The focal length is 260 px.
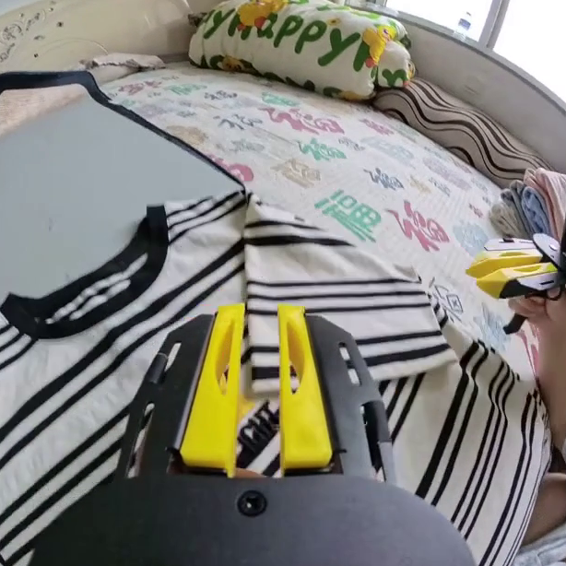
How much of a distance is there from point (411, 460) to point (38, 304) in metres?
0.392

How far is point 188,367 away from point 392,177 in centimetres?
57.2

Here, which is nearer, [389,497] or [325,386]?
[389,497]

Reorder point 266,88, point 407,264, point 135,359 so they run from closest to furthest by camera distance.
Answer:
point 135,359 < point 407,264 < point 266,88

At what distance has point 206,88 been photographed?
76.4cm

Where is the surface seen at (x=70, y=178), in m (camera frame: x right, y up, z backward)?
(-0.361, 0.189, -0.332)

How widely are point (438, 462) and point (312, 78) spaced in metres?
1.266

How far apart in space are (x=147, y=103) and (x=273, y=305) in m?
0.809

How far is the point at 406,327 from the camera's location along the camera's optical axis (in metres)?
0.259

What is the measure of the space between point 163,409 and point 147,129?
2.022ft

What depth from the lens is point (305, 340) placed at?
0.321 ft

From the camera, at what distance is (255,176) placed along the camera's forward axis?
410 mm

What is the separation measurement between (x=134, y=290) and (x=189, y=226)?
9.8 cm

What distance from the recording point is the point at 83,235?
0.258 m

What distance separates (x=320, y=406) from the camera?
7.2 centimetres

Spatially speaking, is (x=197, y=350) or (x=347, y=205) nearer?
(x=197, y=350)

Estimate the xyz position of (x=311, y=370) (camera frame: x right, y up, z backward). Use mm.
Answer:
(10, -30, -85)

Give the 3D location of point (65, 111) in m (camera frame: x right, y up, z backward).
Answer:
(-0.726, 0.614, -0.574)

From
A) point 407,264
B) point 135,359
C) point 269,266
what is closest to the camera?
point 135,359

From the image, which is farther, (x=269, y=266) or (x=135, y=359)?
(x=269, y=266)

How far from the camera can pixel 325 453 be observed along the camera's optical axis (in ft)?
0.194

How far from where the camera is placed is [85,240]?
10.01 inches

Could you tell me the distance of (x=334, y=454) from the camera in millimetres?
60
